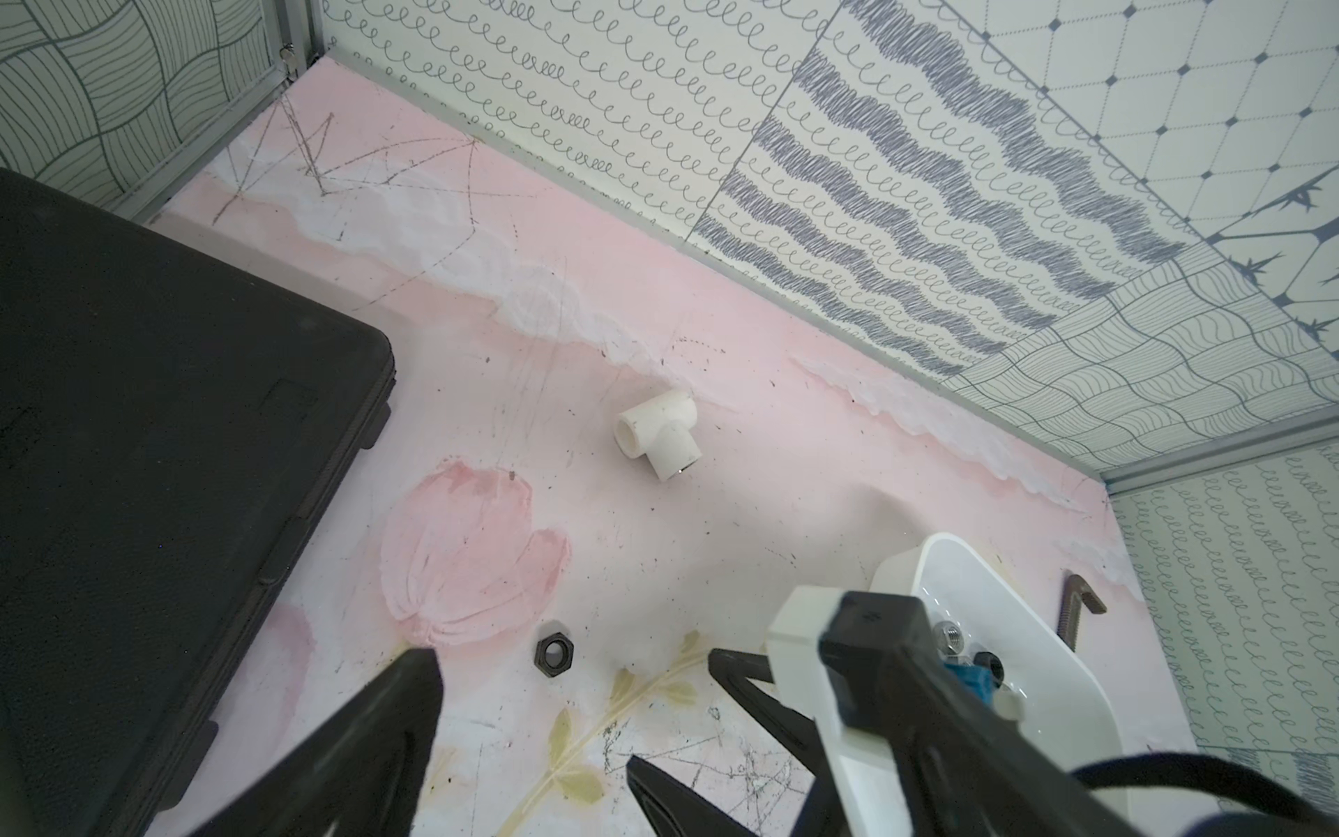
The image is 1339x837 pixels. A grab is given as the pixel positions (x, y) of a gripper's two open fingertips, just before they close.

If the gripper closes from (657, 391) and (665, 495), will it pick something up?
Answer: Yes

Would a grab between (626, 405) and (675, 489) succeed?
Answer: Yes

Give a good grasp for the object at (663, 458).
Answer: [[623, 400], [691, 481]]

